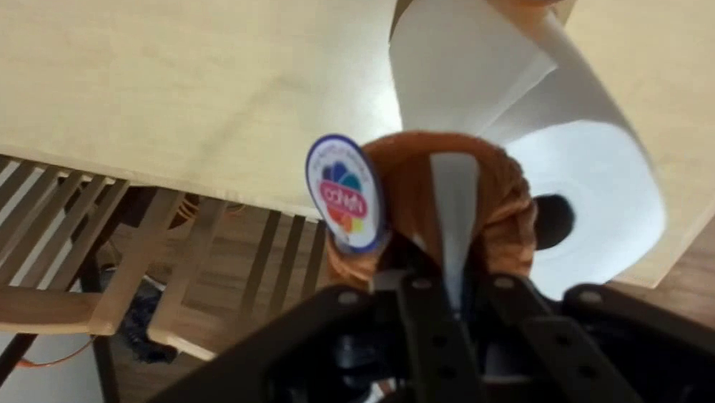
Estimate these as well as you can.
Straight-line distance, point [518, 144] to the snack packet at [405, 180]: fifteen centimetres.
Between point [518, 144] and the snack packet at [405, 180], the one that lies farther from the camera is point [518, 144].
In camera coordinates, point [96, 381] has a depth of two hundred sixty-two centimetres.
The camera is separated from point [317, 312] by eleven centimetres.
